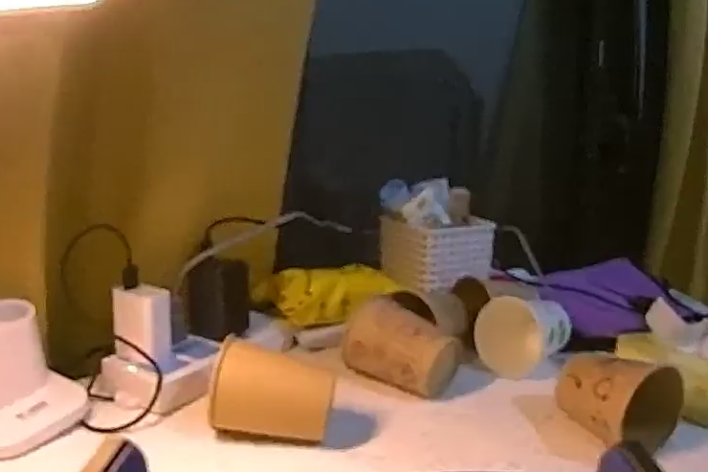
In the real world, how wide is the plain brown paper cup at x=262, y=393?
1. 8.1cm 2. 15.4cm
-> 1.
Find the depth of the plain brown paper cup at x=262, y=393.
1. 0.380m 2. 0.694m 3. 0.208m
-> 1.
